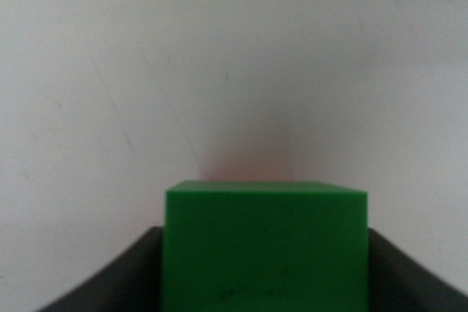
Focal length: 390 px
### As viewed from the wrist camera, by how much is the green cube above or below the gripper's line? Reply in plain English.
Jog 2.2 cm up.

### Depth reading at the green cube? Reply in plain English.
It's 9.2 cm away.

